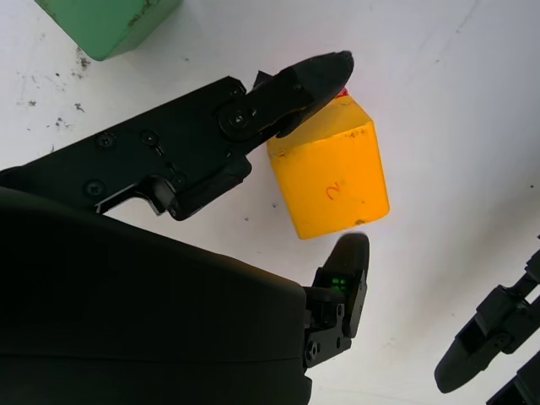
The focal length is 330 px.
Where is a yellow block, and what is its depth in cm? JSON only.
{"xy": [332, 169], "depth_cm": 14.7}
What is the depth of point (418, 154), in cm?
25.1
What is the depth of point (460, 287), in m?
0.326
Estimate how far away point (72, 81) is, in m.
0.216
